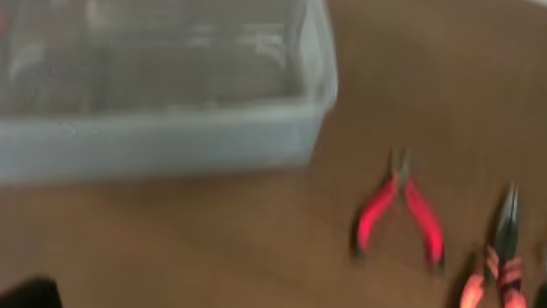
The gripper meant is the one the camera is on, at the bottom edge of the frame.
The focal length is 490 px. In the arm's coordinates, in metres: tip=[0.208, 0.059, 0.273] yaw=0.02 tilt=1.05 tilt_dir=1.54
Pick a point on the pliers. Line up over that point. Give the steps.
Pliers: at (400, 184)
Going straight down, the gripper lands: below the image
Offset right in the image ≈ 0.114 m
Offset up in the image ≈ 0.184 m
Image right, in the arm's axes = (cos(yaw), sin(yaw)) = (cos(0.02), sin(0.02)) = (1.000, 0.020)
Image up, in the arm's axes = (-sin(yaw), cos(yaw)) = (-0.020, 1.000)
Move = offset right × image right + offset up × image up = 0.114 × (1.000, 0.020) + 0.184 × (-0.020, 1.000) = (0.110, 0.186) m
Target = tip + move = (0.208, 0.059) + (0.110, 0.186) = (0.318, 0.245) m
Distance to move = √(0.110² + 0.186²) = 0.216 m
Lined up already (within 0.02 m)? 0.216 ≥ 0.02, so no
